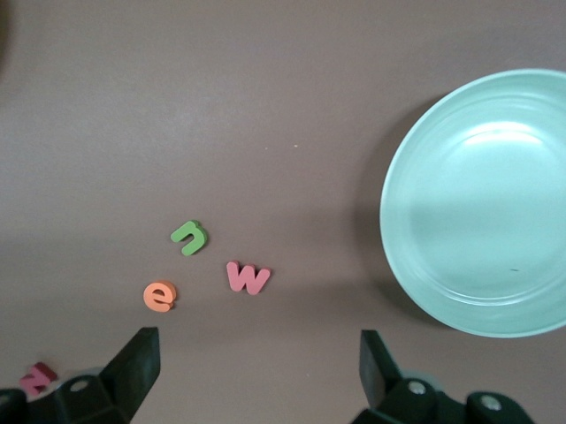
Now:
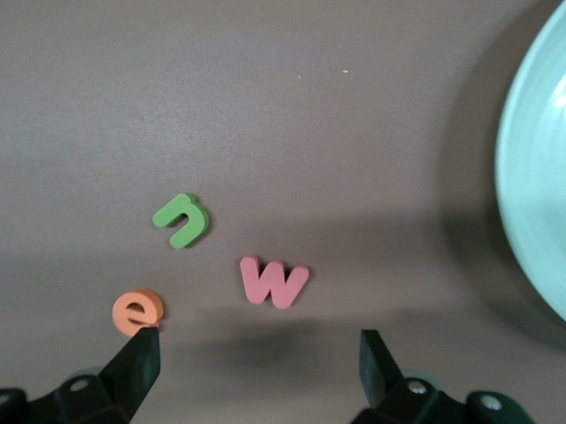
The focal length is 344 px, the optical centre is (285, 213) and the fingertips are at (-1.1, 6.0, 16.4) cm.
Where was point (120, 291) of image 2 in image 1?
[148, 282]
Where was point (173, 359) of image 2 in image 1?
[182, 326]
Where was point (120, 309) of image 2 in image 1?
[148, 293]
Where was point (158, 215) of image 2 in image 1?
[174, 234]
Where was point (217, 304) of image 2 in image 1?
[211, 291]
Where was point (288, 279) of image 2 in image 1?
[257, 276]
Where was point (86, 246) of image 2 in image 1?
[125, 252]
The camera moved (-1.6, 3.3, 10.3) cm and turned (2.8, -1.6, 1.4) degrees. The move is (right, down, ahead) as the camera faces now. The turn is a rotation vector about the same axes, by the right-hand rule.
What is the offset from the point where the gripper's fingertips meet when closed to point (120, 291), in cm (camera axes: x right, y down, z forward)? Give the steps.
In image 1: (148, 282)
Lens distortion: small
With the camera's turn undone = (148, 282) rotated by (-2.8, 1.6, -1.4) degrees = (159, 302)
Parallax in x = 159 - 120 = 39 px
Pixels from centre = 159 - 285 = -126 px
Depth = (focal length * move right - pixels from centre * move ahead) / parallax = (344 * (-1.6) - (-126) * 10.3) / 39 = (-550.4 - (-1297.8)) / 39 = 747.4 / 39 = 19.2 cm
Right of the camera = (x - centre x) * depth / focal length = (120 - 285) * 19.2 / 344 = -9.2 cm
Down from the camera = (y - centre y) * depth / focal length = (291 - 213) * 19.2 / 344 = 4.4 cm
From the fingertips = (right, down, depth) - fingertips = (-9.2, 4.4, 19.2) - (-1.1, 6.0, 16.4) = (-8.1, -1.6, 2.8) cm
If I closed now, would that point be between the fingertips? no
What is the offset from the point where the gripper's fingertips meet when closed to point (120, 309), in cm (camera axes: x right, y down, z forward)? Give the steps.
In image 1: (148, 293)
Lens distortion: small
With the camera's turn undone = (148, 293) rotated by (-2.8, 1.6, -1.4) degrees = (160, 313)
Parallax in x = 160 - 120 = 40 px
Pixels from centre = 160 - 285 = -125 px
Depth = (focal length * move right - pixels from centre * move ahead) / parallax = (344 * (-1.6) - (-125) * 10.3) / 40 = (-550.4 - (-1287.5)) / 40 = 737.1 / 40 = 18.4 cm
Right of the camera = (x - centre x) * depth / focal length = (120 - 285) * 18.4 / 344 = -8.8 cm
Down from the camera = (y - centre y) * depth / focal length = (309 - 213) * 18.4 / 344 = 5.1 cm
From the fingertips = (right, down, depth) - fingertips = (-8.8, 5.1, 18.4) - (-1.1, 6.0, 16.4) = (-7.7, -0.9, 2.0) cm
If I closed now, would that point be between the fingertips? no
